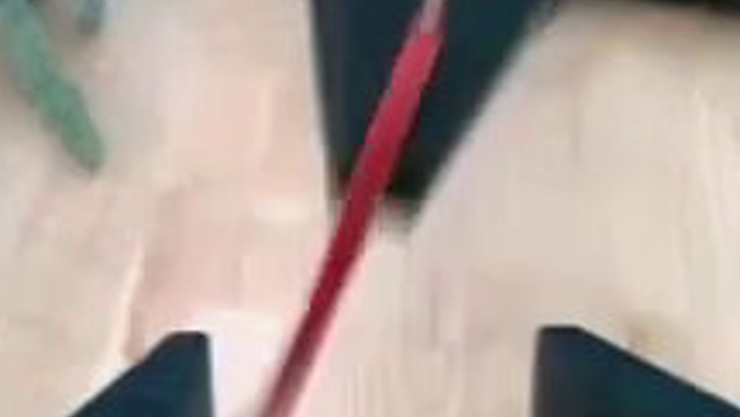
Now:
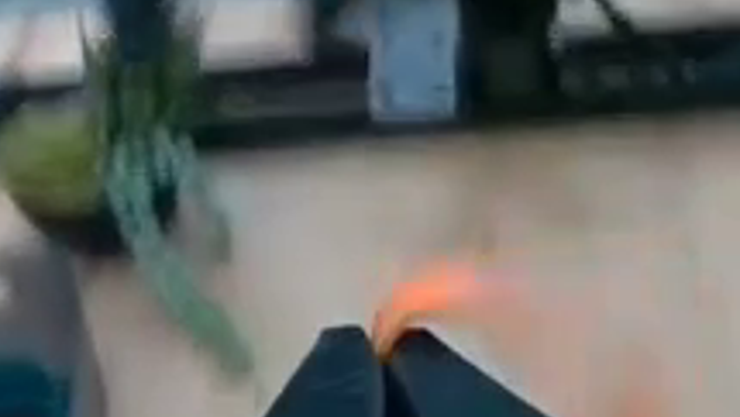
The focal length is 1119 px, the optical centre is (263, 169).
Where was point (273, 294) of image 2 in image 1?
[136, 89]
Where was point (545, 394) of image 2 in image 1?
[404, 245]
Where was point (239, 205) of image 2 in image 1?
out of view
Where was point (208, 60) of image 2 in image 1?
out of view
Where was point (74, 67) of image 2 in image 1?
out of view
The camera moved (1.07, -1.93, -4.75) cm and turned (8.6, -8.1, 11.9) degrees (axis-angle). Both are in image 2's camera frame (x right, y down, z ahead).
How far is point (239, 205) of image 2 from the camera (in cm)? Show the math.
In image 1: out of view, so can't triangulate
Estimated depth ≈ 63.9 cm
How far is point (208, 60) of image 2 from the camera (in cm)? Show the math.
In image 1: out of view, so can't triangulate
Estimated depth ≈ 72.9 cm
